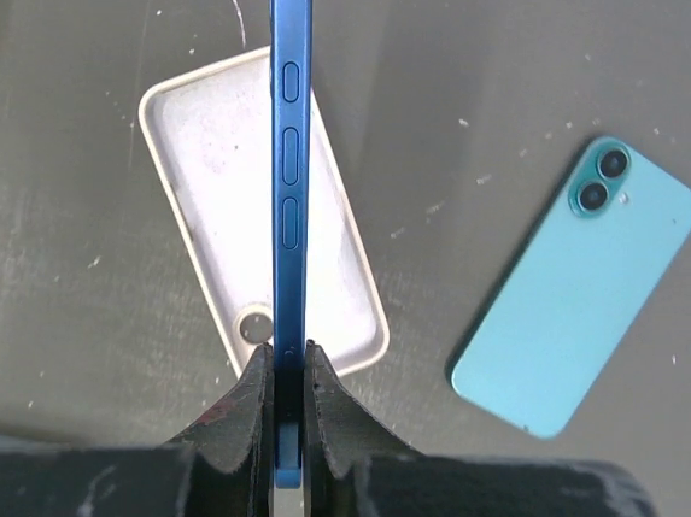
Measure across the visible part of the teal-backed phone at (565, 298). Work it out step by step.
True span ≈ 14.8 cm
Endpoints: (493, 413), (652, 163)
Apparent span = sqrt((652 - 493)^2 + (413 - 163)^2) = 296 px
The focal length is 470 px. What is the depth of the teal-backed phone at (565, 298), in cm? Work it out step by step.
Distance from the camera = focal length * true span / apparent span = 470 * 14.8 / 296 = 23.5 cm
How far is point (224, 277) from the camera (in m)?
0.226
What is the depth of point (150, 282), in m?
0.225
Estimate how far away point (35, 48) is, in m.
0.207
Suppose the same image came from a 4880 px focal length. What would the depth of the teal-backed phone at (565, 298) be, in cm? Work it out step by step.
Distance from the camera = focal length * true span / apparent span = 4880 * 14.8 / 296 = 244.0 cm
